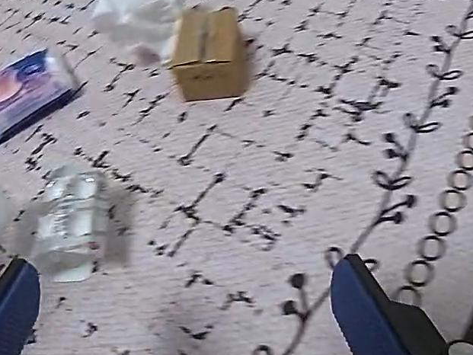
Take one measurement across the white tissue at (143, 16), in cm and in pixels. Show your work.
Real size ≈ 4.9 cm
Edges: (93, 3), (177, 25)
Size in the image = sqrt((177 - 93)^2 + (25 - 3)^2) = 87 px
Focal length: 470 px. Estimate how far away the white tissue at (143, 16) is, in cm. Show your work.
Distance from the camera = focal length * real size / size in the image = 470 * 4.9 / 87 = 26.5 cm
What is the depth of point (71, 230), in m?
0.178
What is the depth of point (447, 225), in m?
0.159
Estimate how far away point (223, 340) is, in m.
0.158
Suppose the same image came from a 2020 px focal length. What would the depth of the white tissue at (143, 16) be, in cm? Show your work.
Distance from the camera = focal length * real size / size in the image = 2020 * 4.9 / 87 = 113.8 cm
